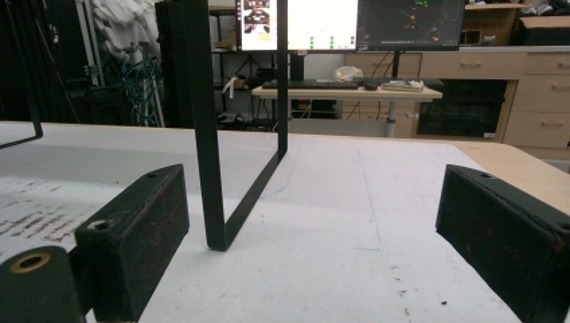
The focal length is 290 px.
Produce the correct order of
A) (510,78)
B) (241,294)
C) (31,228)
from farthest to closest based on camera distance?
1. (510,78)
2. (31,228)
3. (241,294)

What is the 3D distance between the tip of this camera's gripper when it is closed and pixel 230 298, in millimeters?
76

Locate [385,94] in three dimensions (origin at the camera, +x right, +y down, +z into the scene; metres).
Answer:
(0.401, -0.263, 1.165)

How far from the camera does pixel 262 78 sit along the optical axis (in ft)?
9.80

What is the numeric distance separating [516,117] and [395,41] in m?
1.44

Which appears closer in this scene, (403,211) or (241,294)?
(241,294)

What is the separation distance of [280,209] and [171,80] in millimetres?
2383

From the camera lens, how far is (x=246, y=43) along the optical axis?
1481mm

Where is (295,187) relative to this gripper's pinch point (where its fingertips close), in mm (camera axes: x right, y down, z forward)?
(0, 17, 147)

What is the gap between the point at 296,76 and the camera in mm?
1576

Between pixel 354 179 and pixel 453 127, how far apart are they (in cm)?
242.1

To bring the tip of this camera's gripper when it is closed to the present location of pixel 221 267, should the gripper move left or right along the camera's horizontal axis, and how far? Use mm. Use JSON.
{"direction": "left", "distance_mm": 44}

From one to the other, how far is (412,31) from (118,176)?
1.49m

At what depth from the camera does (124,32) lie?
2.44 metres

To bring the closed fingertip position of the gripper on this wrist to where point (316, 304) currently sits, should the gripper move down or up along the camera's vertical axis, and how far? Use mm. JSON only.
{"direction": "down", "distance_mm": 62}

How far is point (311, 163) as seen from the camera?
1.037ft

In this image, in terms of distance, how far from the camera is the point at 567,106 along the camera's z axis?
2.08 m

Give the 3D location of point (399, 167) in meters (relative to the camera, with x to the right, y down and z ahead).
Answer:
(0.120, 0.007, 0.303)

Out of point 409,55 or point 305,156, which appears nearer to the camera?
point 305,156

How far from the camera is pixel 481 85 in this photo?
7.125ft

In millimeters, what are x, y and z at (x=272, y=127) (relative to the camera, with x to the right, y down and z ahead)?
(-131, -349, 3058)

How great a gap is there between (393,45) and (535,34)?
1.38 m

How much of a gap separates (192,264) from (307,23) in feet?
4.75

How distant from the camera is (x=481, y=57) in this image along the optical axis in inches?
82.73

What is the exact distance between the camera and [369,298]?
0.467 ft

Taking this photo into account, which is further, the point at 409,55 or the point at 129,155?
the point at 409,55

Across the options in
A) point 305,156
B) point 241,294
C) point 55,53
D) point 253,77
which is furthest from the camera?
point 253,77
